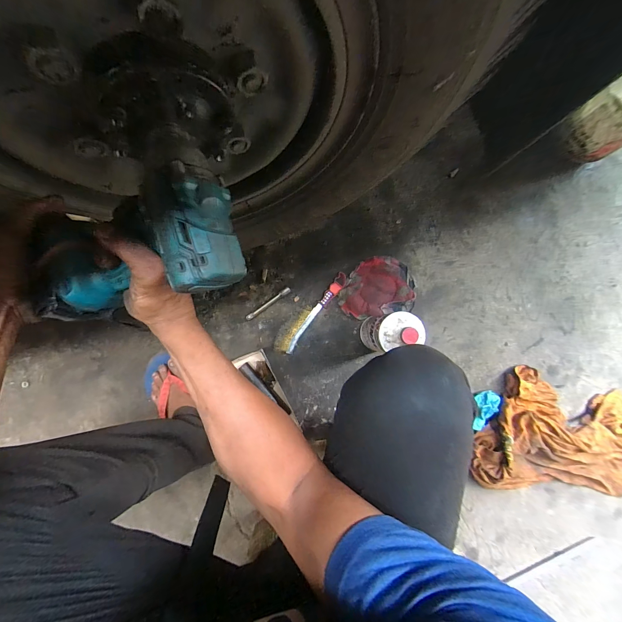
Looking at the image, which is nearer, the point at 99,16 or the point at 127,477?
the point at 99,16

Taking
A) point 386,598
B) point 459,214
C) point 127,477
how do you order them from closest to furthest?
point 386,598 < point 127,477 < point 459,214

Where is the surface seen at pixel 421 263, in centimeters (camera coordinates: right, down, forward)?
(27.5, -11.8, 72.5)

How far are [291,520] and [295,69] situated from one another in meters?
0.46

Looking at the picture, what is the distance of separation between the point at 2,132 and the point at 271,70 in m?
0.26

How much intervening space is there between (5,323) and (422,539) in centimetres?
44.2

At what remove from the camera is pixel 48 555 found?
0.27 meters

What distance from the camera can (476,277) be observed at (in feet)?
2.38

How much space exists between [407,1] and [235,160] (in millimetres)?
265

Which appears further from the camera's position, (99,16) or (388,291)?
(388,291)

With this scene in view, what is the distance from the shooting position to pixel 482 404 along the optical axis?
0.69 meters

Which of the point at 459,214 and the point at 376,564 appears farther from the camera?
the point at 459,214

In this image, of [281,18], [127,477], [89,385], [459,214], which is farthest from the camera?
[459,214]

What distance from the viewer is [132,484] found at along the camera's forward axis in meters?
0.41

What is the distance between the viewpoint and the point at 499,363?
0.72m

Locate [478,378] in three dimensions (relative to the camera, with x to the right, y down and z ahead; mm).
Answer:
(413, 166, 714)

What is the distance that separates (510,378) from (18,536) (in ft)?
2.88

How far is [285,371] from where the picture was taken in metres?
0.70

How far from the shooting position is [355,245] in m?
0.71

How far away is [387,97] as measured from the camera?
311 mm

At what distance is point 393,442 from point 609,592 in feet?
3.13

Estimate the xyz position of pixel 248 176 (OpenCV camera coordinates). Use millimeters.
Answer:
(-94, -205, 446)

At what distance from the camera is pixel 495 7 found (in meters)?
0.23
